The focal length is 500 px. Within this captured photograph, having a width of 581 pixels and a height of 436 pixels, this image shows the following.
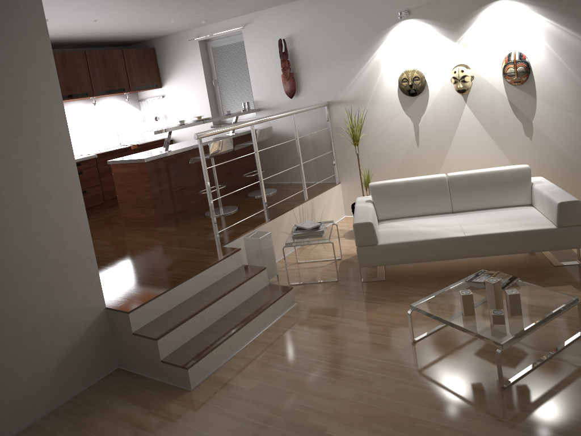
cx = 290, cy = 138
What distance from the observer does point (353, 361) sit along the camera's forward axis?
3178 mm

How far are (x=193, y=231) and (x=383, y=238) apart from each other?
2.03 meters

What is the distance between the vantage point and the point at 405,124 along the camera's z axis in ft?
18.8

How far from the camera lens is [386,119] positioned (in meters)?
5.85

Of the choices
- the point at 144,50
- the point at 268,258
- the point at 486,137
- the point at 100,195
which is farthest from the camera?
the point at 144,50

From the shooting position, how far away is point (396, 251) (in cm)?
410

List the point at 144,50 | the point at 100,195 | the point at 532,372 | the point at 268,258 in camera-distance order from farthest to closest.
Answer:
the point at 144,50 > the point at 100,195 > the point at 268,258 > the point at 532,372

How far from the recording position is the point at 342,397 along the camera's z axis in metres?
2.85

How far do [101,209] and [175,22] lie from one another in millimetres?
2771

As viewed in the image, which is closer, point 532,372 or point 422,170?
point 532,372

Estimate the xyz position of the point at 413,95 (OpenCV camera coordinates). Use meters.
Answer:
(1.38, -0.48, 5.58)

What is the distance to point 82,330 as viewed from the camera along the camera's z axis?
3370mm

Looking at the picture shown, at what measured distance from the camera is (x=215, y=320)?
3700 millimetres

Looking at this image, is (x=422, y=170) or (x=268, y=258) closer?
(x=268, y=258)

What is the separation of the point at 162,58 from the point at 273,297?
16.2ft

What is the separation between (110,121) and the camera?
7.81 m

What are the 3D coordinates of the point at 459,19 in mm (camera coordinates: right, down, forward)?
(1768, -1240, 5185)

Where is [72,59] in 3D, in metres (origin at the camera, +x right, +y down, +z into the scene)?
(-2.92, -1.05, 6.66)

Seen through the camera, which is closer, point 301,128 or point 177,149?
point 177,149

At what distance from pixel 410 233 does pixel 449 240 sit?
33 cm

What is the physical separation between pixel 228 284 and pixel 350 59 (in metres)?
3.15

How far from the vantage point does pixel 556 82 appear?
15.7 feet

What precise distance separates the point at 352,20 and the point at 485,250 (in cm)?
308
